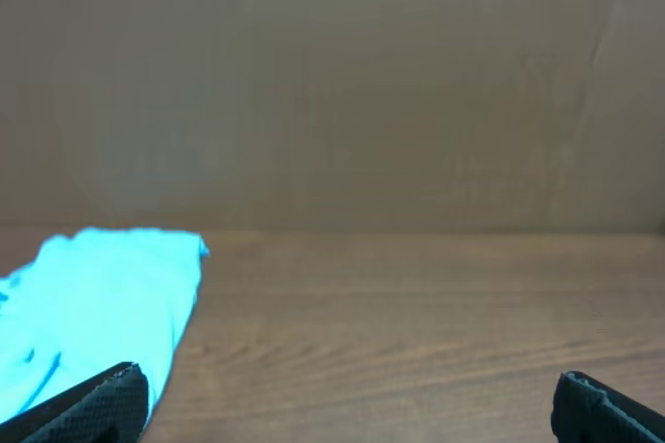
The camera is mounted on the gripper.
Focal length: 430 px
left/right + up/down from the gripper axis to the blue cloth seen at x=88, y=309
25.3 cm left, 16.7 cm down
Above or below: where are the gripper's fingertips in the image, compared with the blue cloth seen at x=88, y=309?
below
